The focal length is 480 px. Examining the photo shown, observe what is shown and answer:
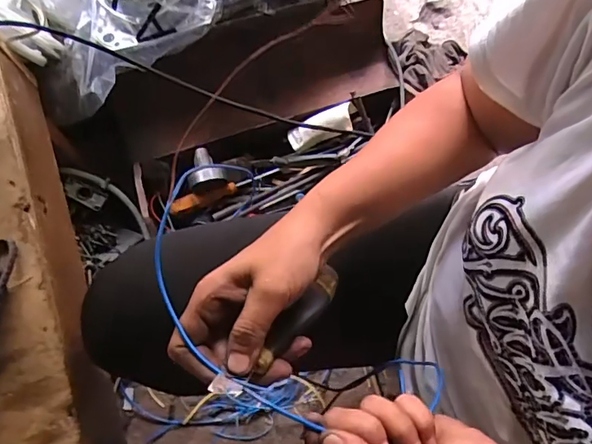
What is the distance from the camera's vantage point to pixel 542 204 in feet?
0.824

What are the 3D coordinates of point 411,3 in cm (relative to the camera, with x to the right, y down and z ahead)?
(25.3, -47.9, 101.8)

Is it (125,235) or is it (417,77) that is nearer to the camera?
(125,235)

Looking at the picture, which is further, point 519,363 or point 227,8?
point 227,8

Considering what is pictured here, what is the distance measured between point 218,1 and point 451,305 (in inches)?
21.06

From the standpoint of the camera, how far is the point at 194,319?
30.1cm

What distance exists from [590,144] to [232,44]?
24.47 inches

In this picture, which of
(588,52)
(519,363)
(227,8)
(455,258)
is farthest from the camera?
(227,8)

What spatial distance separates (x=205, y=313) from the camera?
0.303 m

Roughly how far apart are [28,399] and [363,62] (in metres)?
0.658

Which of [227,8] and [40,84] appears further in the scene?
[227,8]

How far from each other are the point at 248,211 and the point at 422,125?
0.409 metres

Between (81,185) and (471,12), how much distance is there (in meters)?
0.872

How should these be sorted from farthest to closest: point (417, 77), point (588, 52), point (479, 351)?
1. point (417, 77)
2. point (479, 351)
3. point (588, 52)

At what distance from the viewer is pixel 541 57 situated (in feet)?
0.917

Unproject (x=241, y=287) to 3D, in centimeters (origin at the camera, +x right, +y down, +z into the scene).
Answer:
(-3.4, 4.1, 30.7)

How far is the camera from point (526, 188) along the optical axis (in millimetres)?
265

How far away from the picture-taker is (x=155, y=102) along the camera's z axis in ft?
2.388

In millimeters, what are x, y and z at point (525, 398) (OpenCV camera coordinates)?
(135, 104, 279)

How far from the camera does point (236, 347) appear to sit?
0.290m

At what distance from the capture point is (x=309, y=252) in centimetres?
31.5

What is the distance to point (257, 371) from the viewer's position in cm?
29.9

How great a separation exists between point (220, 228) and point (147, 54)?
1.091ft
